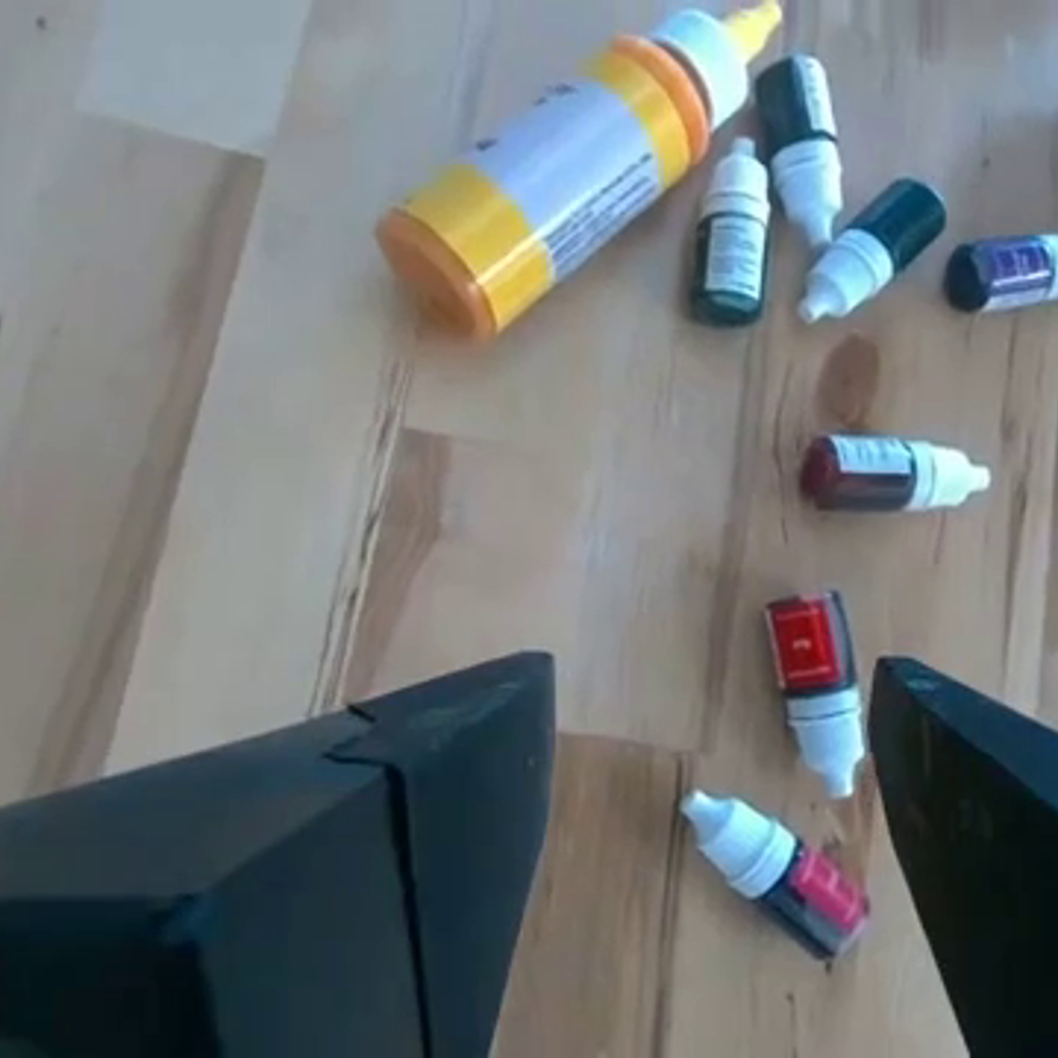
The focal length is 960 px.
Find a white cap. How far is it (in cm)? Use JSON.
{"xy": [750, 847], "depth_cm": 21.5}
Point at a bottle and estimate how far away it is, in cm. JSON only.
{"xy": [553, 180], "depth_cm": 20.8}
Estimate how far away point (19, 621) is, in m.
0.200
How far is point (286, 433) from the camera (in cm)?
21.9
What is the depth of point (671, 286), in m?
0.249
